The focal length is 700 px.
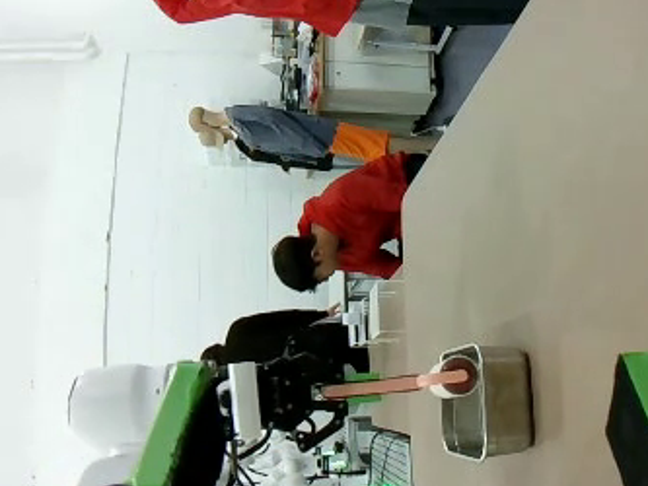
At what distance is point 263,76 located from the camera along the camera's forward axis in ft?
18.184

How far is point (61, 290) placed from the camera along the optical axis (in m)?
4.737

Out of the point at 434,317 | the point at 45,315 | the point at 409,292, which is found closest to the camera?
the point at 434,317

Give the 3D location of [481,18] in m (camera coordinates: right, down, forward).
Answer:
(0.615, -0.894, 2.653)

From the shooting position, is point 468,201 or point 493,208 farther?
point 468,201

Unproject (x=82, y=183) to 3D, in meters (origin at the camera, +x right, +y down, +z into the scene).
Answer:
(-1.775, -0.407, 4.961)

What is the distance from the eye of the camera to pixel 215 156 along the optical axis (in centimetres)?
525.0

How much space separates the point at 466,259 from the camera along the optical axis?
950mm

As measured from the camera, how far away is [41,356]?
15.056 ft

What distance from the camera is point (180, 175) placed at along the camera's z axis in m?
5.151

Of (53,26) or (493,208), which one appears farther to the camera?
(53,26)

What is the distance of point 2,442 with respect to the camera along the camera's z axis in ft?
14.350

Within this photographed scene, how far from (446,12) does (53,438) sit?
371.8 centimetres

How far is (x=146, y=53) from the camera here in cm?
535.0

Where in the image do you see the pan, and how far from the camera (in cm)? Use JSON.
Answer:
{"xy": [485, 407], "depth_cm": 68.4}

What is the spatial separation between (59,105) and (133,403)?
15.867 ft

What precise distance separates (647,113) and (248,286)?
4.679 meters

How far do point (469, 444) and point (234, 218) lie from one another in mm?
4436
